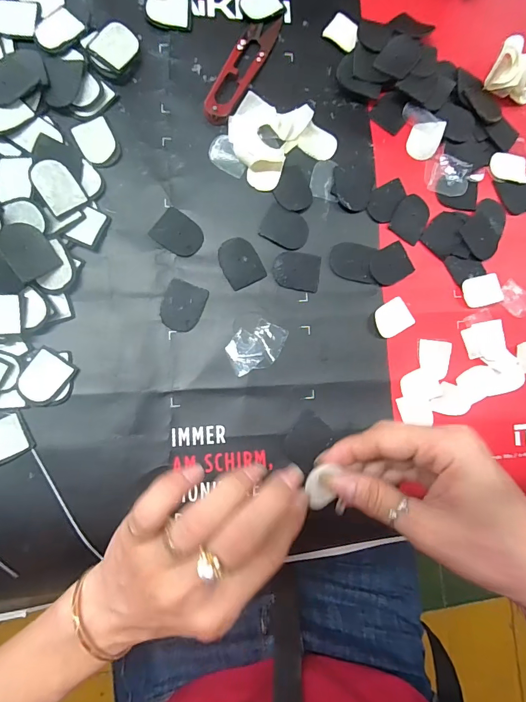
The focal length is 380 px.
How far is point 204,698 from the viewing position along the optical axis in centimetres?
31.2

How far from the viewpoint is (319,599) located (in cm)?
37.2

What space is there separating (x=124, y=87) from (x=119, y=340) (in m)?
0.182

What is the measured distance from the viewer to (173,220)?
273 millimetres

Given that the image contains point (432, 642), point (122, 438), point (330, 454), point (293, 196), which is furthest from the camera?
point (432, 642)

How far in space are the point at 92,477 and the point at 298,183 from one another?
25.2 cm

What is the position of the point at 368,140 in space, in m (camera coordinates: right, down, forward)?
(0.082, -0.164, 0.297)

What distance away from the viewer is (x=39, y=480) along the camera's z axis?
245 millimetres

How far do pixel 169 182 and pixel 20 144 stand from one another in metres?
0.097

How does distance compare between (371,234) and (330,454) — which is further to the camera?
(371,234)

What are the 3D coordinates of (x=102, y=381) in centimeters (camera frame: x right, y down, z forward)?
(-10.8, 2.0, 25.6)

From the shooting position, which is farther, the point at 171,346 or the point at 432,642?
the point at 432,642

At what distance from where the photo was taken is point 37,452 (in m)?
0.246

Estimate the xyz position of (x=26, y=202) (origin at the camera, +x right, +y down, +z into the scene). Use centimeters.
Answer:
(-14.9, -9.4, 24.0)

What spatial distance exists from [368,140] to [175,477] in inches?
11.03

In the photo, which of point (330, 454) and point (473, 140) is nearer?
point (330, 454)

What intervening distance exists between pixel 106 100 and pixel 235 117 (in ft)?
0.297

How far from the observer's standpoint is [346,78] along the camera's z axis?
0.296 m

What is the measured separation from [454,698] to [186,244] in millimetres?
488

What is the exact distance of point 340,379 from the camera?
0.281m

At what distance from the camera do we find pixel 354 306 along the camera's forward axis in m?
0.285

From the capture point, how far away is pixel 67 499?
247mm

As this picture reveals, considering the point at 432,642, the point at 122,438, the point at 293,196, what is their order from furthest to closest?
the point at 432,642 > the point at 293,196 > the point at 122,438
